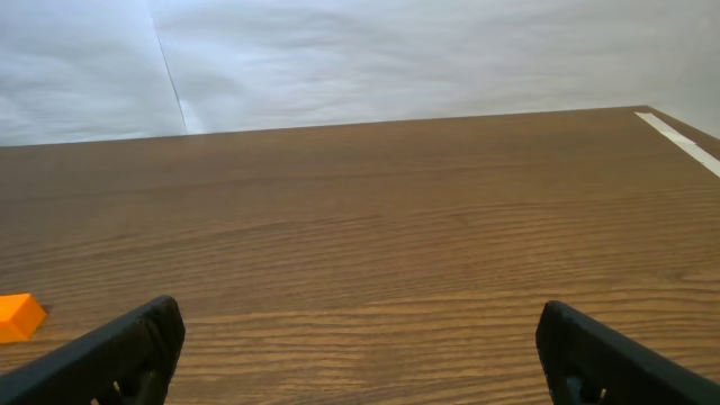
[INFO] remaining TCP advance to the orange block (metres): 0.135
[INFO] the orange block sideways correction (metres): left by 0.265
